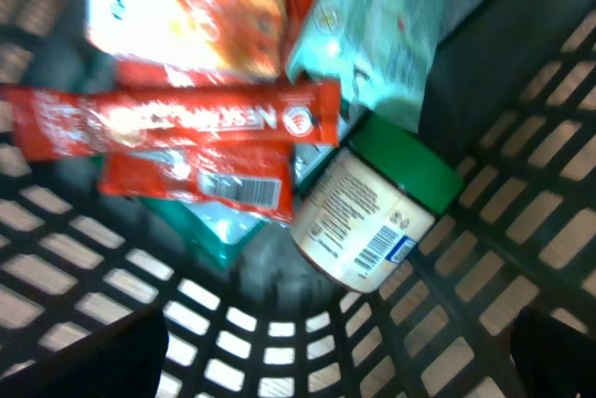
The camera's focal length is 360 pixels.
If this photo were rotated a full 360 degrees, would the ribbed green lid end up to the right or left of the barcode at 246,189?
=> right
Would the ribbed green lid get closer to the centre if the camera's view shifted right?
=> yes
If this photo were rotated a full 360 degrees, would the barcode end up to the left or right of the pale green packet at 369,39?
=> left
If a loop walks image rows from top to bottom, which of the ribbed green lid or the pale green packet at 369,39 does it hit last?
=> the ribbed green lid
